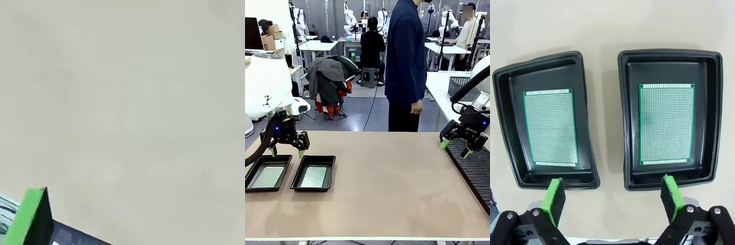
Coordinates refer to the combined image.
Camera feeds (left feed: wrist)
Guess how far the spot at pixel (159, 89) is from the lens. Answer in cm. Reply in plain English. The estimated depth of the spot at pixel (159, 89) from the camera is 29.1 cm.
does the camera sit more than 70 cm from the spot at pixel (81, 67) nope
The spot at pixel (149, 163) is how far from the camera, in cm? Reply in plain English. The spot at pixel (149, 163) has a depth from the camera of 33.2 cm.
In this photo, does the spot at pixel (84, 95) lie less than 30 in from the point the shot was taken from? yep
